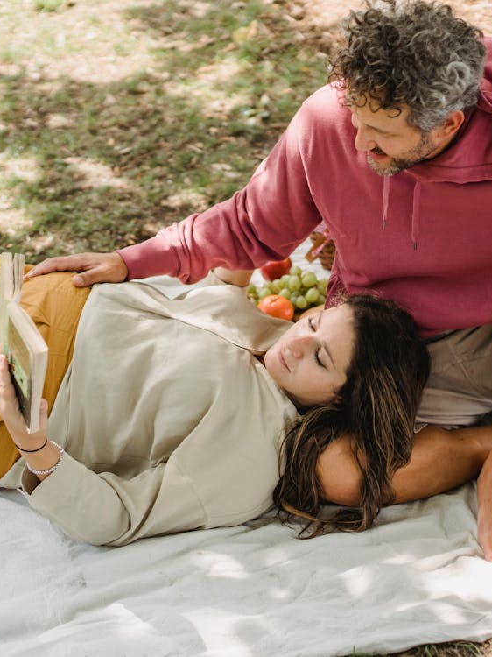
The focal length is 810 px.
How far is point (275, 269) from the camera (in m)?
4.402
